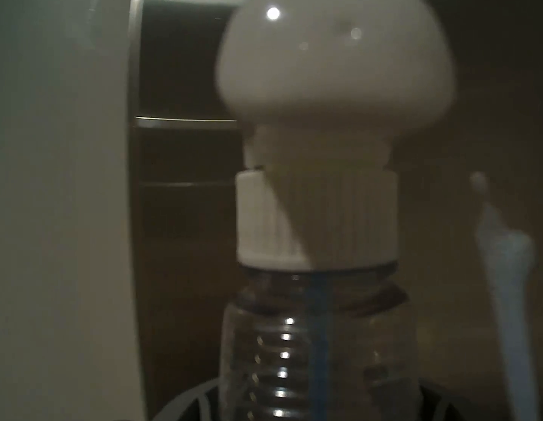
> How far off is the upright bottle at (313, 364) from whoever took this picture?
71 millimeters or so.
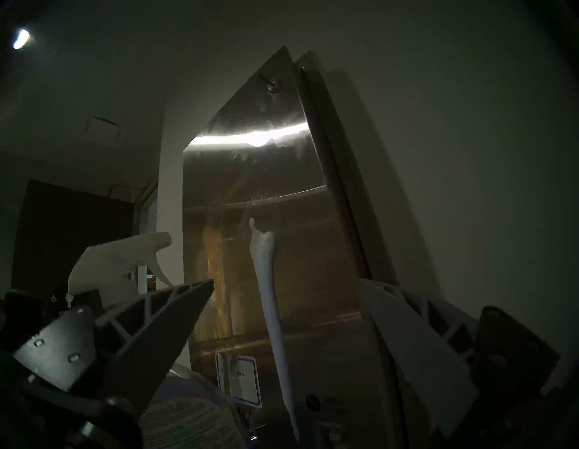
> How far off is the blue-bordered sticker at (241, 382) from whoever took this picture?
245 millimeters or so.
